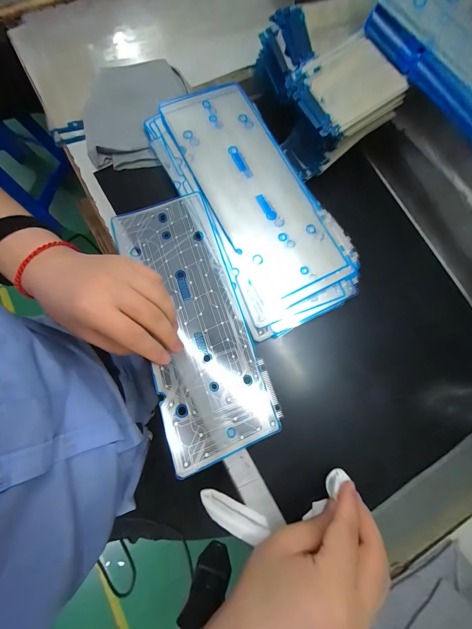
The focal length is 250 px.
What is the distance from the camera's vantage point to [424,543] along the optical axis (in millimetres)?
243

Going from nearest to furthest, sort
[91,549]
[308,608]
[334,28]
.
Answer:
[308,608]
[334,28]
[91,549]

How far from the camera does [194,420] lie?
0.227 metres

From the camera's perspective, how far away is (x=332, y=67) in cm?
25.9

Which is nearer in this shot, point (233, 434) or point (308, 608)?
point (308, 608)

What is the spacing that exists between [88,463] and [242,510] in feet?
0.652

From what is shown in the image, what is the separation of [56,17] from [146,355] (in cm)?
51.5

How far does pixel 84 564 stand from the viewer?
30.1cm

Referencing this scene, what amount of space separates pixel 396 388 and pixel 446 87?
0.362 m

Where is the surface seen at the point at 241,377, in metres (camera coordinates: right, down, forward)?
(0.006, 0.066, 0.260)

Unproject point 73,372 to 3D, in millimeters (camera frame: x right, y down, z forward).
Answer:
(-212, 76, 322)

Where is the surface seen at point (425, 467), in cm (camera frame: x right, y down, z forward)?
(19.6, 15.8, 25.5)

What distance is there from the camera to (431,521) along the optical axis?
255 millimetres

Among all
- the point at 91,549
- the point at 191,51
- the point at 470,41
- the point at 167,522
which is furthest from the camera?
the point at 167,522

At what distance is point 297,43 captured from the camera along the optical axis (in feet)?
0.892

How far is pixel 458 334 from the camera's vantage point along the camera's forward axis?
1.114 ft

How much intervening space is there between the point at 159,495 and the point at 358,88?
0.607 m

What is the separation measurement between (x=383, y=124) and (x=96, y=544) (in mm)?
624

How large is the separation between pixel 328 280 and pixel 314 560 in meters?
0.237

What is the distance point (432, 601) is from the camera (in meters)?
0.222

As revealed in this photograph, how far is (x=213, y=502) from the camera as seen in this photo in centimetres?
24.3

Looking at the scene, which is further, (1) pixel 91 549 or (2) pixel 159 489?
(2) pixel 159 489

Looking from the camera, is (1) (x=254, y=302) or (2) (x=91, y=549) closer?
(1) (x=254, y=302)
